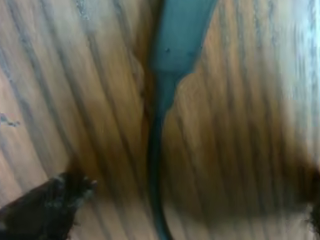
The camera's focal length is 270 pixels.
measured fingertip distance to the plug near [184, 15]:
5.9 cm
